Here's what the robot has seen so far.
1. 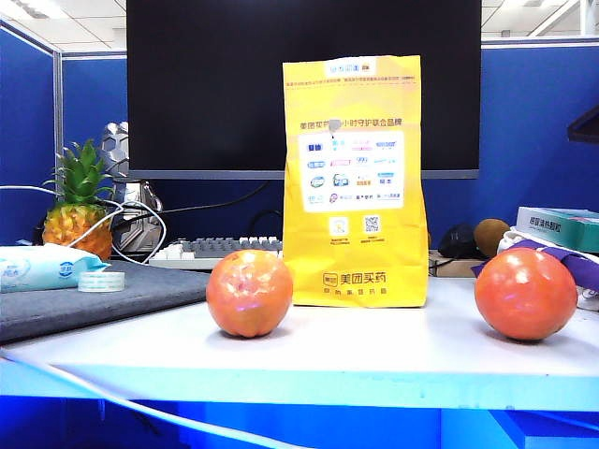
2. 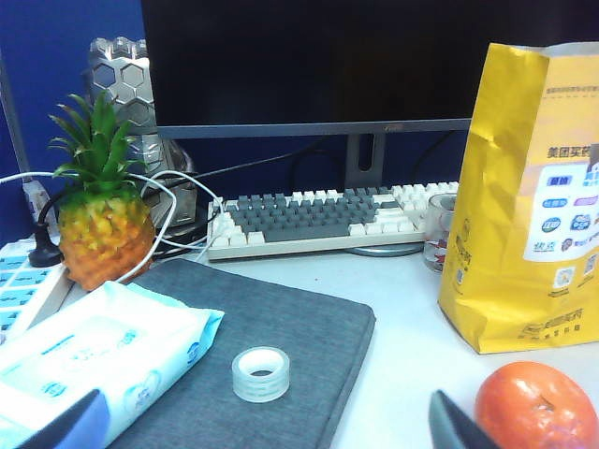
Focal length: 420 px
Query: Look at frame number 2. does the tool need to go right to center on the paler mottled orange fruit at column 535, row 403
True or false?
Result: true
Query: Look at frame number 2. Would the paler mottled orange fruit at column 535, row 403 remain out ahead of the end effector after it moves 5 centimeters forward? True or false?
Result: true
